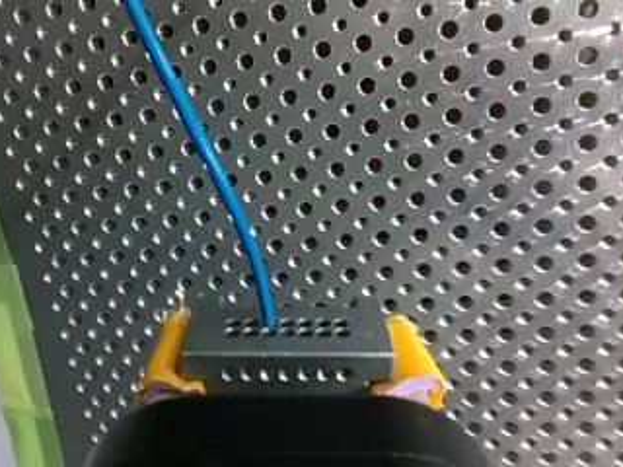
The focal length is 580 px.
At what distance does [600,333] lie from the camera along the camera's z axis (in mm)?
319

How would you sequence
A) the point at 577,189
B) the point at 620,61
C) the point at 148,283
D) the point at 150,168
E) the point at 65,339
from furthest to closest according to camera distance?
the point at 65,339 → the point at 148,283 → the point at 150,168 → the point at 577,189 → the point at 620,61

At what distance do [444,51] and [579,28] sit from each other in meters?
0.06

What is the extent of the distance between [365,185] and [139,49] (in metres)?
0.14

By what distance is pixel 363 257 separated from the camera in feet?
1.08

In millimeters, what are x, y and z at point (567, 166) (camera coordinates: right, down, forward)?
(125, -33, 297)

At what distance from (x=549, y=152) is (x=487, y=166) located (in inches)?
1.14

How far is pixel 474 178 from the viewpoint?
0.30 metres

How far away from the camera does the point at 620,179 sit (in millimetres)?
294

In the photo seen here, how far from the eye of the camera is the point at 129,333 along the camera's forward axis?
36.7cm

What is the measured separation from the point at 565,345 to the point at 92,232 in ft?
0.91

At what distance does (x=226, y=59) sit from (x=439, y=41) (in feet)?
0.35

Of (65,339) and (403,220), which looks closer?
(403,220)

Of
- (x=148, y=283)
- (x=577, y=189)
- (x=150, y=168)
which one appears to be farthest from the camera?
(x=148, y=283)

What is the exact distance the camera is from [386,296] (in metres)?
0.33

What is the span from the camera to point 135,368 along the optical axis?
375 mm

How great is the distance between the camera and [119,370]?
15.02 inches

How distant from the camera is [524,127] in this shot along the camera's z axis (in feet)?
0.97

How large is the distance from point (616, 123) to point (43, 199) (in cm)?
31.3

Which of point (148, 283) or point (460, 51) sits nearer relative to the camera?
point (460, 51)

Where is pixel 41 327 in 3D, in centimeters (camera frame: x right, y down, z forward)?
(-17.8, 6.2, 37.7)

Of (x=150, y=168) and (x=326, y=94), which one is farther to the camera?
(x=150, y=168)

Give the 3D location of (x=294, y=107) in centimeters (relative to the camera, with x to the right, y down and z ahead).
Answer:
(-0.9, -6.5, 30.7)
